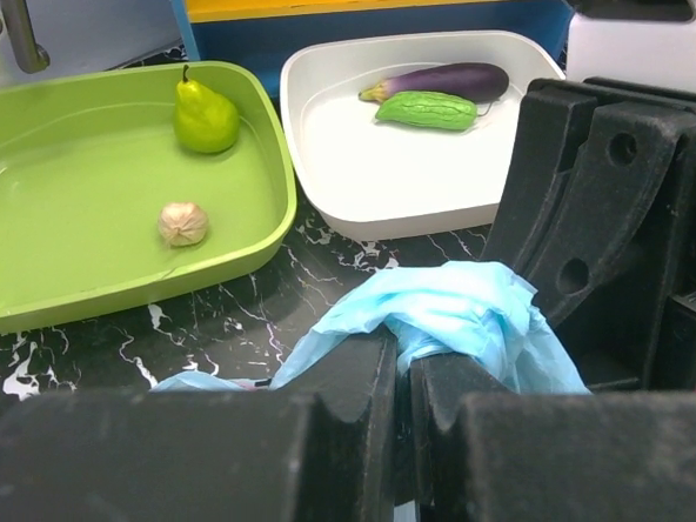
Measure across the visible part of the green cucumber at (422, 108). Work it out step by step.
Physical size ≈ 12.3 cm
Opposite edges: (382, 104), (476, 115)
Size in pixels = √((476 − 382)² + (115 − 104)²) = 95 px
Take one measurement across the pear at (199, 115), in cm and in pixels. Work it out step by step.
Physical size ≈ 7.2 cm
Opposite edges: (179, 140), (218, 93)
Size in pixels = √((218 − 179)² + (140 − 93)²) = 61 px
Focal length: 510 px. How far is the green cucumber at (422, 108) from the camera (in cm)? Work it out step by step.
Depth = focal length × physical size ÷ size in pixels = 510 × 12.3 ÷ 95 = 66.0 cm
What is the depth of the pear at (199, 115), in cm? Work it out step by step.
Depth = focal length × physical size ÷ size in pixels = 510 × 7.2 ÷ 61 = 60.2 cm
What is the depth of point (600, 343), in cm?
15.2
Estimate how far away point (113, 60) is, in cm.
69.9
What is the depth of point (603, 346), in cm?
15.2
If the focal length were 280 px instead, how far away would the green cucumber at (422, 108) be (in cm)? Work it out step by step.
Depth = focal length × physical size ÷ size in pixels = 280 × 12.3 ÷ 95 = 36.3 cm
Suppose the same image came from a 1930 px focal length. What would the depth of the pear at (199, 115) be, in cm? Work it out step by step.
Depth = focal length × physical size ÷ size in pixels = 1930 × 7.2 ÷ 61 = 227.8 cm
